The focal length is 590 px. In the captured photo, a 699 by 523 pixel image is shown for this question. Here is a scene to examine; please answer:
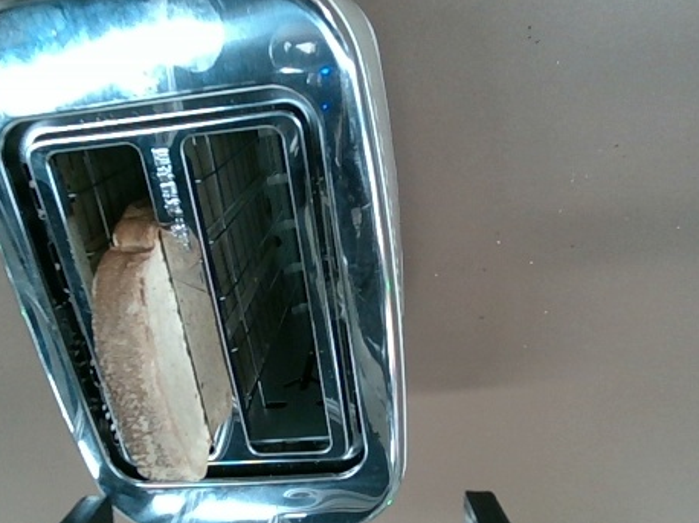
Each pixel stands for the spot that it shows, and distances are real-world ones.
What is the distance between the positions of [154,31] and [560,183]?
282 mm

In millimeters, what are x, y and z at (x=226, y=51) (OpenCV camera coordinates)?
(-40, -68, 192)

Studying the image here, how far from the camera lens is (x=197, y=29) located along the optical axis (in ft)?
0.624

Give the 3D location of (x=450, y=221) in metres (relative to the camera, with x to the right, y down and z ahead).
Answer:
(0.068, -0.026, 0.402)

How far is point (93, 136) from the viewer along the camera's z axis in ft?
0.680

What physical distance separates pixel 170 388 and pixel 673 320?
36.2 centimetres

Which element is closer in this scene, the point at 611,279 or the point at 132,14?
the point at 132,14

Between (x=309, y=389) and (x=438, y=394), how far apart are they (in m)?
0.189

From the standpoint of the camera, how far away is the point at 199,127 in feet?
0.667

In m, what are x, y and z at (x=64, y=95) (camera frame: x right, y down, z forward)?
(-0.098, -0.057, 0.201)

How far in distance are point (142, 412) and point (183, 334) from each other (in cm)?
4.4

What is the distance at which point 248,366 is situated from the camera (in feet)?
0.868

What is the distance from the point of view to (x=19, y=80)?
20.1 cm

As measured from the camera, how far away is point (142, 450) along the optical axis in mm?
202

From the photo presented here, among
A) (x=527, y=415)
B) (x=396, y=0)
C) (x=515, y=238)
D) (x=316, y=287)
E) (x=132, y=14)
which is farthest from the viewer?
(x=527, y=415)

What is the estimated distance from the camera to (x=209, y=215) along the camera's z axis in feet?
0.757

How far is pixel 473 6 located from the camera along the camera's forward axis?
0.353 m

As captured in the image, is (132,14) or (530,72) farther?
(530,72)

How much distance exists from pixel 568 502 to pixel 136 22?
1.568 feet

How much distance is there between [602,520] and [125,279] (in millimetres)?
465

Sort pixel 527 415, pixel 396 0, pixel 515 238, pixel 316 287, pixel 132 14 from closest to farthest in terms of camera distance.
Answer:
pixel 132 14, pixel 316 287, pixel 396 0, pixel 515 238, pixel 527 415

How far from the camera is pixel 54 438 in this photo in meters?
0.493

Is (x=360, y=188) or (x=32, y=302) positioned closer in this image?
(x=360, y=188)
